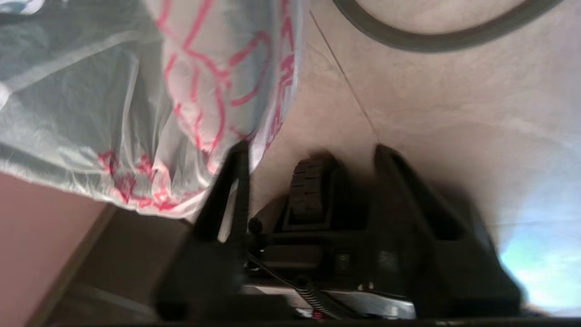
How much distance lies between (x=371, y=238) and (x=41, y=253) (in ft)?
2.129

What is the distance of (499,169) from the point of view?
0.472 m

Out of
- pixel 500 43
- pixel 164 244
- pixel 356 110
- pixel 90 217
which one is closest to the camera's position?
pixel 500 43

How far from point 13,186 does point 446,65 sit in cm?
78.2

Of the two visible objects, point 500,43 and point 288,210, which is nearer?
point 500,43

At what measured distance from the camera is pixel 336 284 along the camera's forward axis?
0.357 m

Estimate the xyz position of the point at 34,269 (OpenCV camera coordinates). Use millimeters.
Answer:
(-507, 209, 576)

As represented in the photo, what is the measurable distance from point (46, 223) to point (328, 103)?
61.9 centimetres

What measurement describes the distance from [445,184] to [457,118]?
0.526ft

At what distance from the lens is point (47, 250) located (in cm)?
59.6

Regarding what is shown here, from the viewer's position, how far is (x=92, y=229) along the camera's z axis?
2.185 ft

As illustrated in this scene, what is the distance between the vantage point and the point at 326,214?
17.76 inches

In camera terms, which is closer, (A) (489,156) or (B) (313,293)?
(B) (313,293)

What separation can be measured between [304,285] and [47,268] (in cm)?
57.6

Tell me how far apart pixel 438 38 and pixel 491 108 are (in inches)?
5.35

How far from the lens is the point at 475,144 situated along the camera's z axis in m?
0.444

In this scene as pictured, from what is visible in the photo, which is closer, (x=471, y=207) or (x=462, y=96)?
(x=462, y=96)

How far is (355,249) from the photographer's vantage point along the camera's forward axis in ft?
1.238

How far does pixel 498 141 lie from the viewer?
0.431m

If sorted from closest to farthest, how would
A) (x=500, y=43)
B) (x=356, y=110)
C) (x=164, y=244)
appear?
(x=500, y=43), (x=356, y=110), (x=164, y=244)

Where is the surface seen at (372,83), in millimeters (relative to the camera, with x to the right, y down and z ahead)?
(114, -112, 404)

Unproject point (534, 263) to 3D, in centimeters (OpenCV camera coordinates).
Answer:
(55.3, 22.4, 65.3)

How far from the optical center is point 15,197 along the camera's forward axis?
56.5 centimetres
